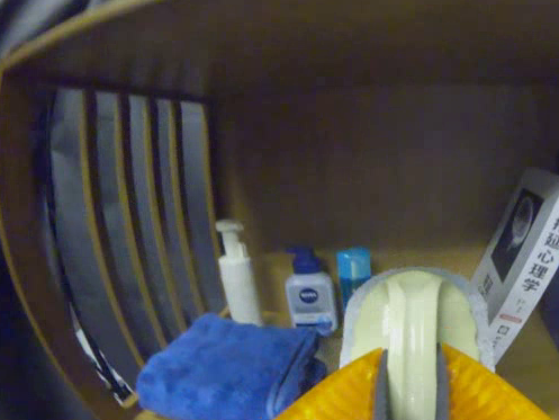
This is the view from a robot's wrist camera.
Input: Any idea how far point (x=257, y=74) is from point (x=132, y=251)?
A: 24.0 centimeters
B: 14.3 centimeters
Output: A
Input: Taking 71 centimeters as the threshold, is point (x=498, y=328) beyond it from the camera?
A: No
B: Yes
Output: A
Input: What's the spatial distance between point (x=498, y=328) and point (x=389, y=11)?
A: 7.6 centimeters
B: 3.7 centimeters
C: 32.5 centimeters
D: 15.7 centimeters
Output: C
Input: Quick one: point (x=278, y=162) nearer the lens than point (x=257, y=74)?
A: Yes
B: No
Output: B
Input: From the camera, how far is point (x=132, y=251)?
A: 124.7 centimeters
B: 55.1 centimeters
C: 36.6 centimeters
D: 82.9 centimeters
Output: C
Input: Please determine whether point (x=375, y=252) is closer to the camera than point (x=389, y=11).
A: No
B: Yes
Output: A
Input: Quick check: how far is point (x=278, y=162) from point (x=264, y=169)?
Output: 2.3 centimeters
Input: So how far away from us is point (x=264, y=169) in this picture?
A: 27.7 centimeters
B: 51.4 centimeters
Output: B
